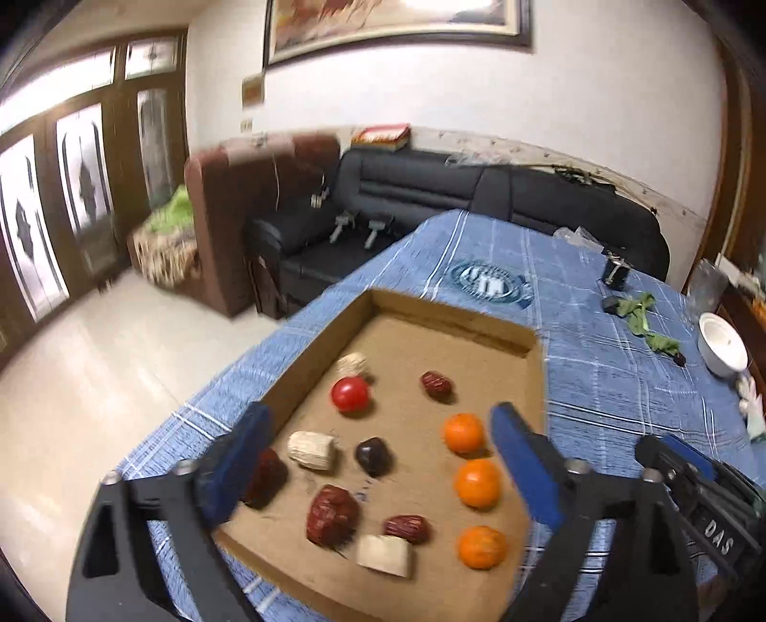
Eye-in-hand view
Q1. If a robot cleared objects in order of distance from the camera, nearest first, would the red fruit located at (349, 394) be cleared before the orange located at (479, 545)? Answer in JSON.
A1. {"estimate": "no"}

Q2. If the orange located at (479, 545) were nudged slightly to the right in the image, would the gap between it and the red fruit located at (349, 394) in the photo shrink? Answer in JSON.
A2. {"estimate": "no"}

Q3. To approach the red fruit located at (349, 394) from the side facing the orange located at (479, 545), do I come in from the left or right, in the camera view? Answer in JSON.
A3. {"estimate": "right"}

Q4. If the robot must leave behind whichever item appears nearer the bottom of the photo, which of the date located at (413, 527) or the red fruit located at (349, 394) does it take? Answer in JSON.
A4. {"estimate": "the red fruit"}

